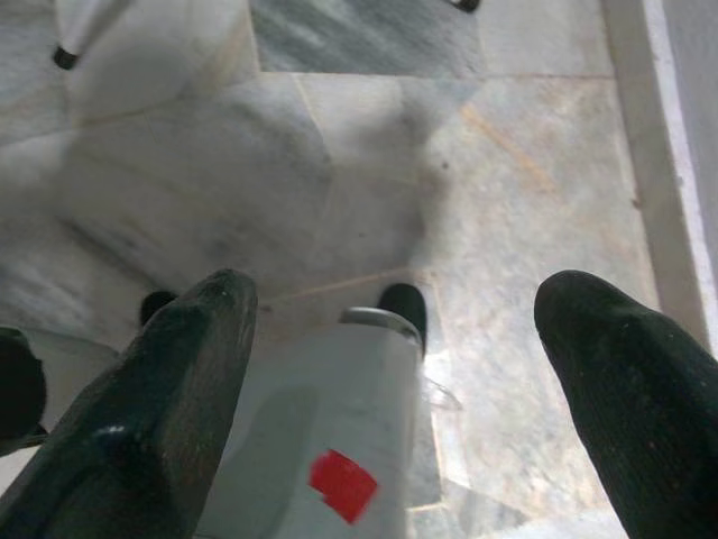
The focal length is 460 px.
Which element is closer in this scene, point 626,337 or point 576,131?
point 626,337

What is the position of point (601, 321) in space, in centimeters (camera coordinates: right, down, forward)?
(4.1, 0.9, 7.6)

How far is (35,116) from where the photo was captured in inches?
25.82

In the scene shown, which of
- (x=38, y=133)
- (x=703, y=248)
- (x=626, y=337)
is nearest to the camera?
(x=626, y=337)

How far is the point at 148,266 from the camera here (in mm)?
640

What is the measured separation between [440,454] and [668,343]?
58.9cm

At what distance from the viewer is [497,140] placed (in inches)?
24.42

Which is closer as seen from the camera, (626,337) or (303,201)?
(626,337)

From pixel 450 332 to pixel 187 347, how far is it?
0.568 meters

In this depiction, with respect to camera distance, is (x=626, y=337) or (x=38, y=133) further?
(x=38, y=133)

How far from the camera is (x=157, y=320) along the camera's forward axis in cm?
7.3

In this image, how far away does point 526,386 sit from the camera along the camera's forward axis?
0.601m

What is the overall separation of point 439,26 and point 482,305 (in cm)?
39.2

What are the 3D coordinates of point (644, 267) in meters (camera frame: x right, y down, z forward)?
(0.384, 0.002, 0.600)

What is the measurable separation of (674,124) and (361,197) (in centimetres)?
39.2

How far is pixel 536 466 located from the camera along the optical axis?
1.949 ft

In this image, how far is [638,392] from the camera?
0.214ft

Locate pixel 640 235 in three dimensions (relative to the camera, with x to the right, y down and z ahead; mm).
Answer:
(379, -41, 603)

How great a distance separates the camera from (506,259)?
61.1 cm

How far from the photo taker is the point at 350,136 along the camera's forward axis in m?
0.628

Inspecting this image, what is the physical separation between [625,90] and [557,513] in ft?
1.863

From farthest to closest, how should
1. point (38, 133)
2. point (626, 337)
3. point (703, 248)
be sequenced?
1. point (38, 133)
2. point (703, 248)
3. point (626, 337)

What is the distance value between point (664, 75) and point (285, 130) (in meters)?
0.481
